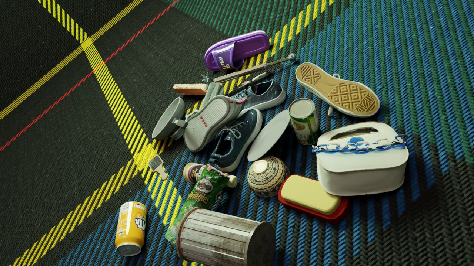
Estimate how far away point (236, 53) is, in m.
1.235
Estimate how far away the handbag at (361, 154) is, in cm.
76.0
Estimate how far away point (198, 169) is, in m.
0.948
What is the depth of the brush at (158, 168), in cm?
115.7
